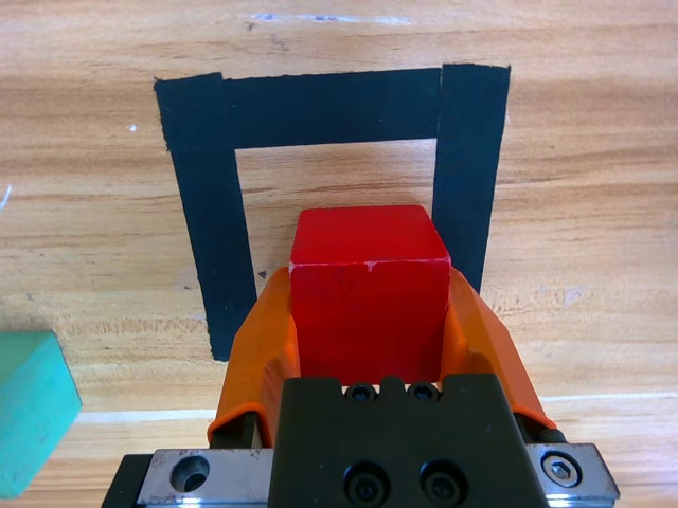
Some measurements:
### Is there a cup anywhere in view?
No

### Which one is less deep in the scene, the surface at 341,465 or the red cube at 370,297?
the surface at 341,465

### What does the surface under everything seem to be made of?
Wood, or something wood-grained

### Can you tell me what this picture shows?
A gripper with orange fingers holds a red block near black strips laid on a wood-grain surface, with part of a green block at the left edge.

